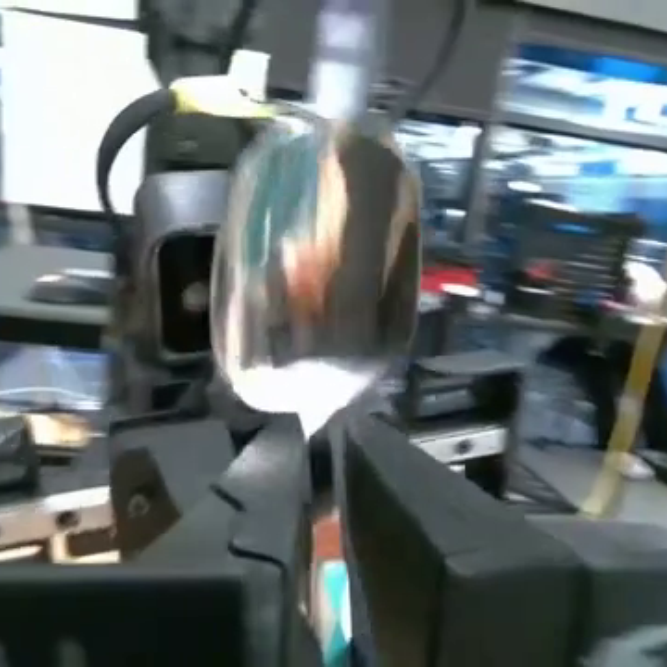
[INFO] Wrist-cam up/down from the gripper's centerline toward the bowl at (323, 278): up
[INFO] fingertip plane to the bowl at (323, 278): 0.03 m
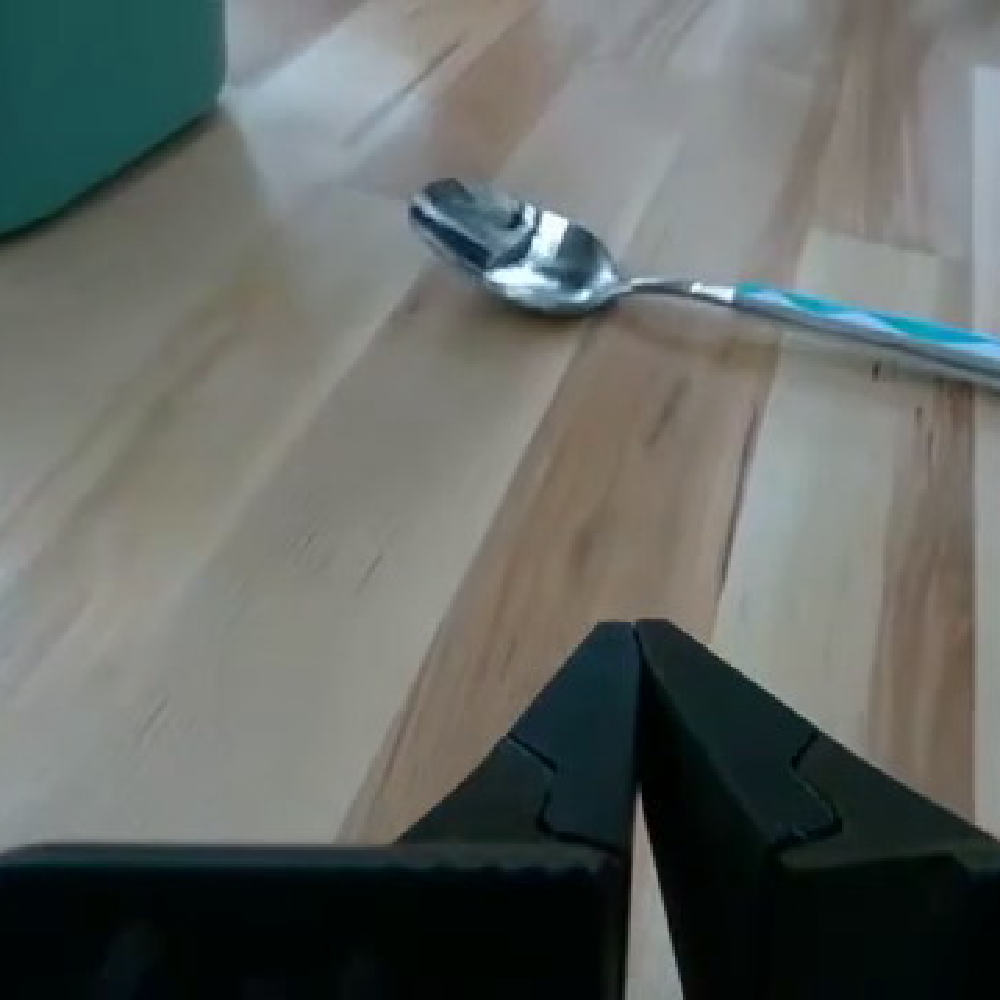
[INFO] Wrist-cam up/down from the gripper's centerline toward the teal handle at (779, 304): up
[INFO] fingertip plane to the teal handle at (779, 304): 0.11 m
